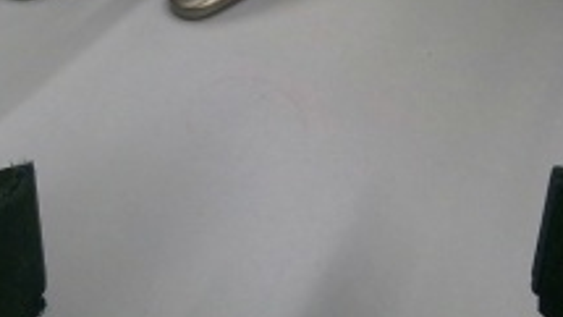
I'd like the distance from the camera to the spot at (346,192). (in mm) The spot at (346,192) sits about 178 millimeters away.
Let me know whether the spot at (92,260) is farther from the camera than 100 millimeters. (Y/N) Y
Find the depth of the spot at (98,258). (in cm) Close to 15 centimeters.
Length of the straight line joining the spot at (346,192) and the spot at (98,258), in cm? Somewhere around 8 centimeters.
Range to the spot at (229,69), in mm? 200 millimeters, roughly.
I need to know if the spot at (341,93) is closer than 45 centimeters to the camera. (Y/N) Y
